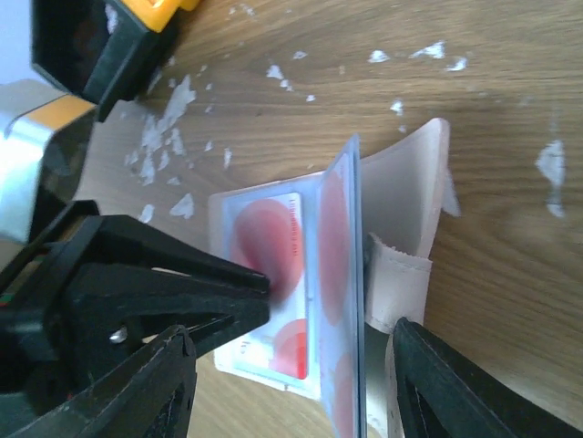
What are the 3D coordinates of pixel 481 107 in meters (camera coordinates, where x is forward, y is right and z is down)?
(0.120, 0.064, -0.038)

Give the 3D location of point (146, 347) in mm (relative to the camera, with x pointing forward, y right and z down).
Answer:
(77, -32, 28)

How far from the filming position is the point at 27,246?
14.6cm

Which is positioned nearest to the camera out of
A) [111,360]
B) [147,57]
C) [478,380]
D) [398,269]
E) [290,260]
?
[478,380]

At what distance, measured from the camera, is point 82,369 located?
0.449 ft

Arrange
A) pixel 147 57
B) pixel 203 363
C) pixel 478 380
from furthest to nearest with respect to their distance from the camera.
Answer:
pixel 147 57 → pixel 203 363 → pixel 478 380

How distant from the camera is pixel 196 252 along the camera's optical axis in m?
0.168

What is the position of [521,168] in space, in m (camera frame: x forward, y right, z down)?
(0.111, 0.072, -0.016)

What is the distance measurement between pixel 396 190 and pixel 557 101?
5.4cm

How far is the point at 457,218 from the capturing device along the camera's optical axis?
0.124 meters

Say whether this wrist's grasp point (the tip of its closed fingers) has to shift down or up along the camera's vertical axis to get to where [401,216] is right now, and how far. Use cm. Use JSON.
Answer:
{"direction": "up", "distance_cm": 3.4}

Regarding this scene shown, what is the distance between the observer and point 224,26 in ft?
0.774

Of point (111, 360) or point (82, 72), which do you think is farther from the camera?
point (82, 72)

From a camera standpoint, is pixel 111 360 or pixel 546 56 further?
pixel 111 360

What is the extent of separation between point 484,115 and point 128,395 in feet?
0.421

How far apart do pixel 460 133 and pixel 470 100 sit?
1.2cm

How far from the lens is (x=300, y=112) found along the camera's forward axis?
0.595ft

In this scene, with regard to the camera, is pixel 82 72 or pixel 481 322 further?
pixel 82 72

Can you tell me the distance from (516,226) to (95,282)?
14.6cm

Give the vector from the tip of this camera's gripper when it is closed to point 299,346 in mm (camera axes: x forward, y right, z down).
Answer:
(68, 2, 25)

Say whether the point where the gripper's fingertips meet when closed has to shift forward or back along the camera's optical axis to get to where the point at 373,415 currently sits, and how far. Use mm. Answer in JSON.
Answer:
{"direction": "forward", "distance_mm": 43}

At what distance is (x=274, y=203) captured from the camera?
7.23 inches

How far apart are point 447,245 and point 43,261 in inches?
5.98

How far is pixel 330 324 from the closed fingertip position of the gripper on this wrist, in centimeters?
4.0

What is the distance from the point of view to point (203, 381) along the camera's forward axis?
0.747 feet

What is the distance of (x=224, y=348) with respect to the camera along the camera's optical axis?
0.674 feet

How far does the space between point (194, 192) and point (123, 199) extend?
133mm
